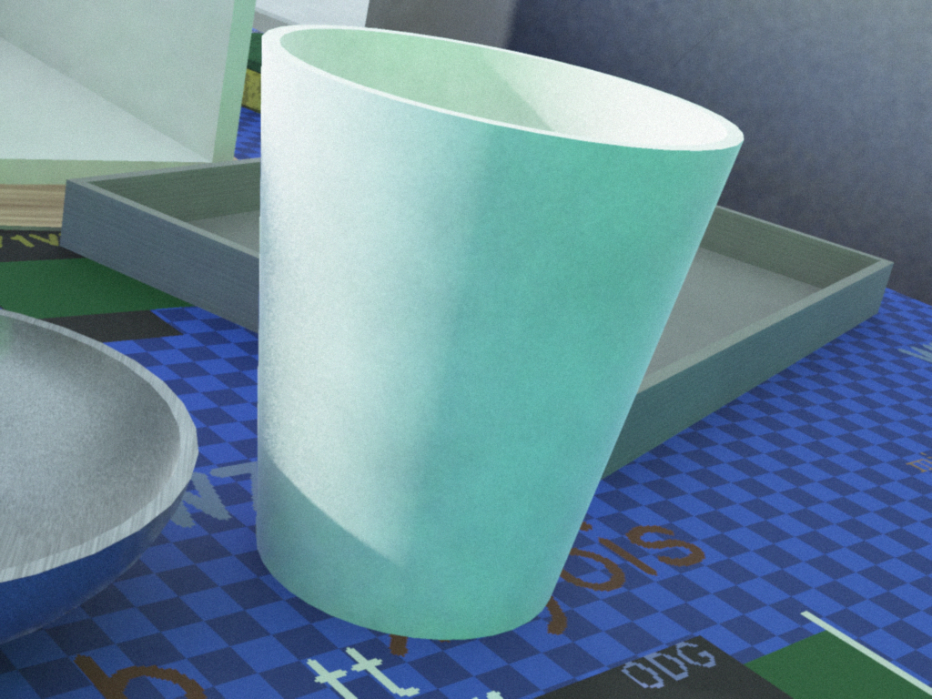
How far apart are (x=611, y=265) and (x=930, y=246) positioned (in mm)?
528

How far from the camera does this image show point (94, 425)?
267mm

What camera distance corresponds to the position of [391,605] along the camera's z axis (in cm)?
25.0

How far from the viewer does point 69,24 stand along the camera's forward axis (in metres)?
0.593

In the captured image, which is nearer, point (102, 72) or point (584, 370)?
point (584, 370)

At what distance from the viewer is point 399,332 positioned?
0.739 ft

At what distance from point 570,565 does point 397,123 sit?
4.69 inches

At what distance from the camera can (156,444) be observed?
0.828ft

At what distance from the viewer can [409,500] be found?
23.9 cm

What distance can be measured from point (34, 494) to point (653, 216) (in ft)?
0.424

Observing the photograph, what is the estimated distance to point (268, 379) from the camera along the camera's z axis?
0.251 meters

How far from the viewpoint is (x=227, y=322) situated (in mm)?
386

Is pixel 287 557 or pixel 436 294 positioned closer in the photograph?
pixel 436 294

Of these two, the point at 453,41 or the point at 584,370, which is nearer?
the point at 584,370

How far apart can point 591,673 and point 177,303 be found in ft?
0.621

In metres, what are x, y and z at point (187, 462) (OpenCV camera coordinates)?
(-0.048, 0.019, 0.233)

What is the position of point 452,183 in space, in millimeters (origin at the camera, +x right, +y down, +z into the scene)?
(-2, -26, 212)
